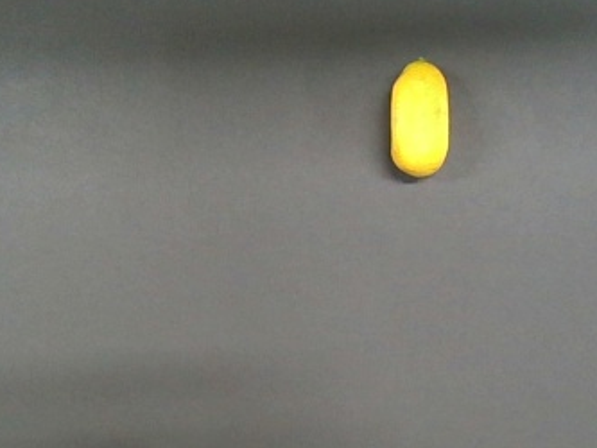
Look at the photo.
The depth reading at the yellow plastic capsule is 0.505m.
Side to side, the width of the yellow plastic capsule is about 0.041m.
